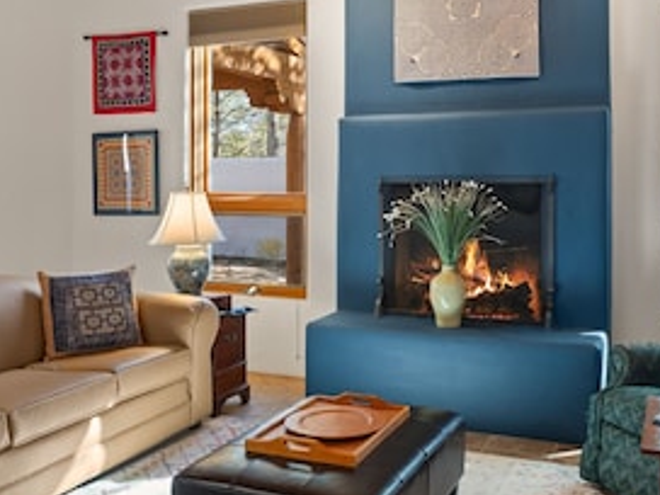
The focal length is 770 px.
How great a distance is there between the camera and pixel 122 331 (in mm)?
3788

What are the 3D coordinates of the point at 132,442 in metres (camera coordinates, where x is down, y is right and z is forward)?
(0.84, -0.86, 3.48)

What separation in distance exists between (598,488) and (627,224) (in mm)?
1504

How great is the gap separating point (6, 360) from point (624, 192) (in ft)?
10.4

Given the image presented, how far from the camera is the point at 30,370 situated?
136 inches

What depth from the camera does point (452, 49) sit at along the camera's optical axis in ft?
14.2

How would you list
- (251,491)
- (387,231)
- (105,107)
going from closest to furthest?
(251,491) < (387,231) < (105,107)

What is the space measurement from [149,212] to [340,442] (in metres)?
3.49

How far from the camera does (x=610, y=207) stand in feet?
13.0

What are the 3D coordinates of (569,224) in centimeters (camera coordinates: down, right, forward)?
(-13, 126, 399)

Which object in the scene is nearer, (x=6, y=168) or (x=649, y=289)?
(x=649, y=289)

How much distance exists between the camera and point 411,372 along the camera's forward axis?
3.93 m

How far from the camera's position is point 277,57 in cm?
503

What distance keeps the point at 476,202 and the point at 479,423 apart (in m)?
1.16

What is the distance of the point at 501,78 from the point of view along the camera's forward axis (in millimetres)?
4242

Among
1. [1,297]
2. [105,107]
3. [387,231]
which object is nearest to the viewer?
[1,297]

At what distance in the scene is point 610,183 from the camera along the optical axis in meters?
3.94

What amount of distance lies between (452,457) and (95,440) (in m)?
1.48

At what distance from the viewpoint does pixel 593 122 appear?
153 inches

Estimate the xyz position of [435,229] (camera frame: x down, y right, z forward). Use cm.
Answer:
(-10, 56, 401)

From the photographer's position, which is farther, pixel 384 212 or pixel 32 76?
pixel 32 76

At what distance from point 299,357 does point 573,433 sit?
193cm

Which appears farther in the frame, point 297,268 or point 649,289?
point 297,268
